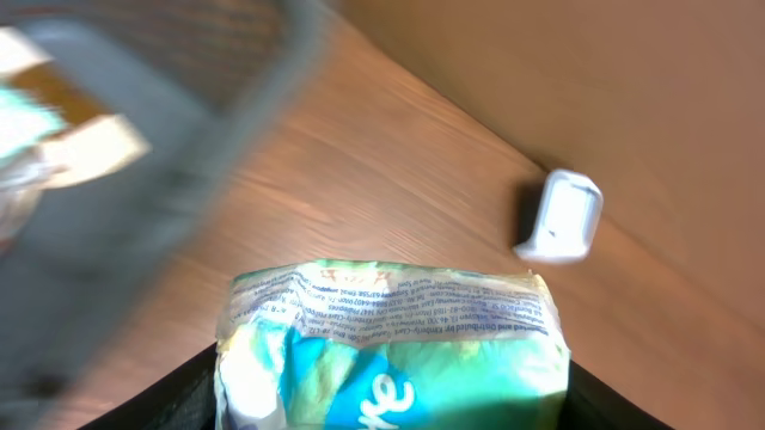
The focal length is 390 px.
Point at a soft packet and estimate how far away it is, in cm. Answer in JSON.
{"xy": [389, 346], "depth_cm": 6.8}
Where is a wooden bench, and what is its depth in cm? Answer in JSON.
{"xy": [395, 179], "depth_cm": 54.6}
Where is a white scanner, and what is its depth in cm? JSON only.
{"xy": [560, 215], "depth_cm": 54.9}
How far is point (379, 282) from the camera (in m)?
0.078
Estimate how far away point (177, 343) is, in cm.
41.6
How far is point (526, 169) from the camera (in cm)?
64.2
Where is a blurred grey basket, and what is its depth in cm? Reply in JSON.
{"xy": [179, 142], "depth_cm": 41.8}
